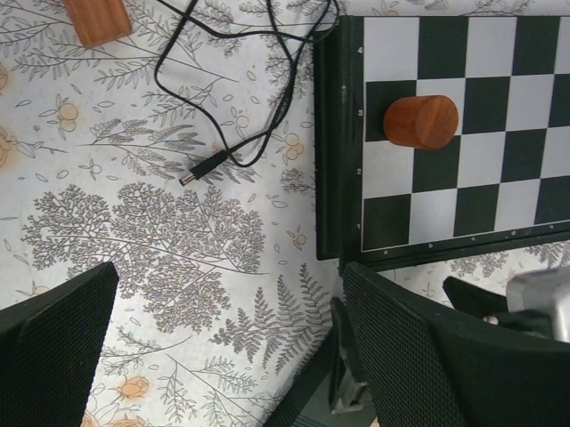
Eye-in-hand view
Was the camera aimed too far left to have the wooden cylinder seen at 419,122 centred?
Yes.
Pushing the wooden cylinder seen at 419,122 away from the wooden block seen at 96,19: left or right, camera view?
Right.
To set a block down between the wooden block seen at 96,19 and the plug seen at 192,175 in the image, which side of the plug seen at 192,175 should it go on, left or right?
Left.
